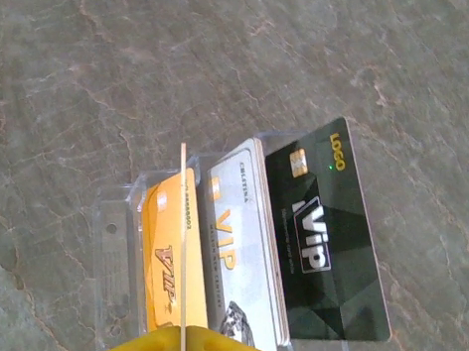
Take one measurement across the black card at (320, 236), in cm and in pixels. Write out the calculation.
True span ≈ 8.4 cm
Edge pixels: (301, 138), (341, 339)
Apparent span = sqrt((341 - 301)^2 + (339 - 138)^2) = 205 px
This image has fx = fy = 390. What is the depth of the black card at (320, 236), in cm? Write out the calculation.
Distance from the camera = focal length * true span / apparent span = 390 * 8.4 / 205 = 16.0 cm
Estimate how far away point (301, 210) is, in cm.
16.8
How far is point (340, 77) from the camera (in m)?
0.302
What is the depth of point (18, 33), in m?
0.275
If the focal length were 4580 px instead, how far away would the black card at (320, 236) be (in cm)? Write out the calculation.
Distance from the camera = focal length * true span / apparent span = 4580 * 8.4 / 205 = 187.7 cm
